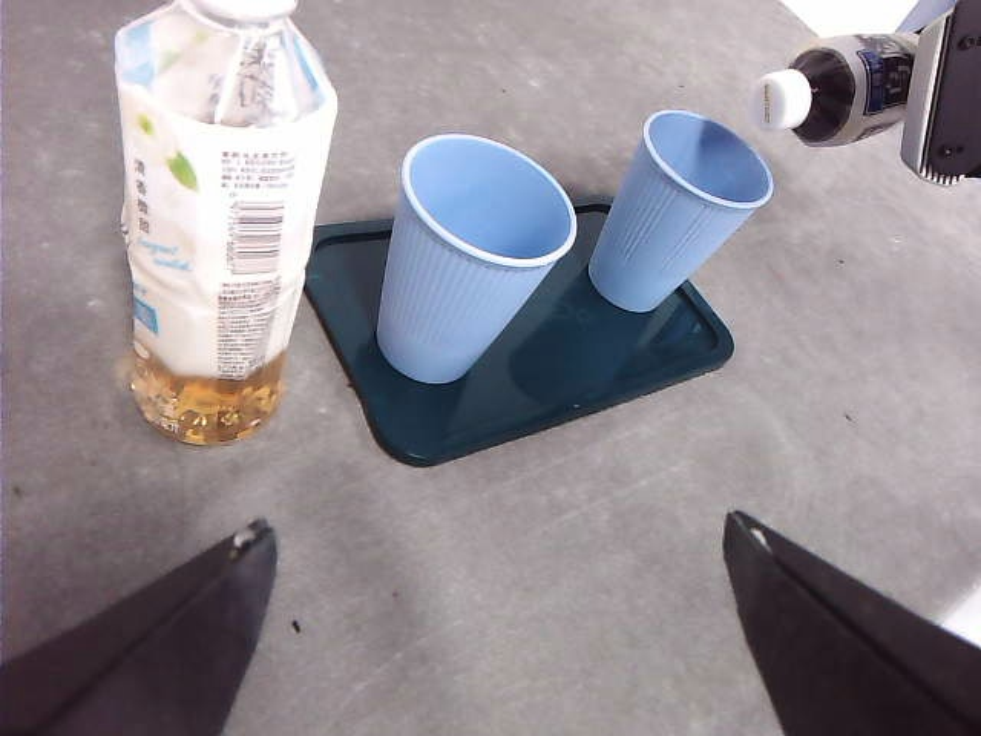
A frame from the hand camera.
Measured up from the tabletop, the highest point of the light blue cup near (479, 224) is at 111 millimetres.
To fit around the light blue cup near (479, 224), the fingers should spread 75 millimetres.
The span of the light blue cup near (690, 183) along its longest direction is 124 millimetres.
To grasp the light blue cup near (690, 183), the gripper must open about 70 millimetres.
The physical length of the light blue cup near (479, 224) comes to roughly 121 millimetres.
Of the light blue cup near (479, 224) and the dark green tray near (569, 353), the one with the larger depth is the dark green tray.
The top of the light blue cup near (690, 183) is 110 millimetres above the tabletop.
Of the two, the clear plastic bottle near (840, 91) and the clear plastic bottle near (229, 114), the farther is the clear plastic bottle near (840, 91).
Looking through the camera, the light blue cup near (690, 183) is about 450 millimetres away.
